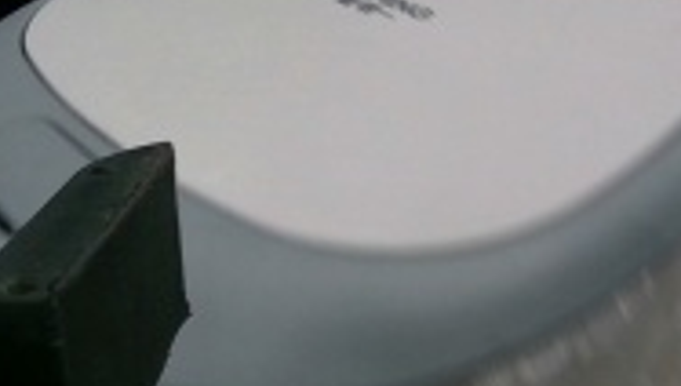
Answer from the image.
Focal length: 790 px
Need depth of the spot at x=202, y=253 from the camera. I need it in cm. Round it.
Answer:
14
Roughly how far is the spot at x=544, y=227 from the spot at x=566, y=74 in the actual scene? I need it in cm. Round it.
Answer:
5
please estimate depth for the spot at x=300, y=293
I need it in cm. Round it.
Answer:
13
